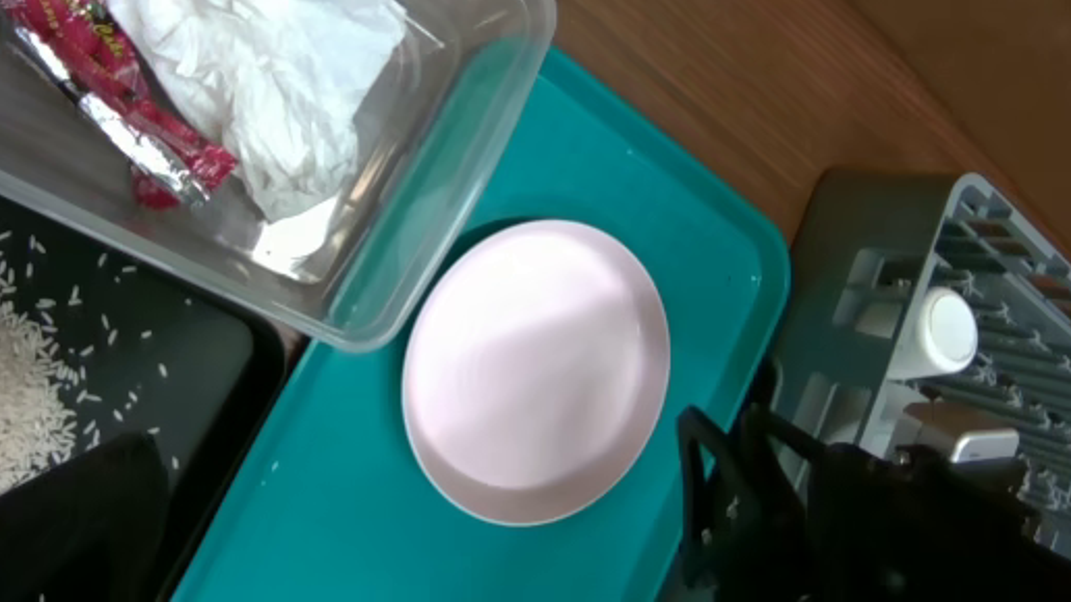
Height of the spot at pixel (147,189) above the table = 30 mm
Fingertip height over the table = 295 mm
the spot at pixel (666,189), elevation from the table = 0 mm
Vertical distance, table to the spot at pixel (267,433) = 19 mm
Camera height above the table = 380 mm
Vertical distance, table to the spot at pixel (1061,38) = 109 mm
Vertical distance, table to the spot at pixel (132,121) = 48 mm
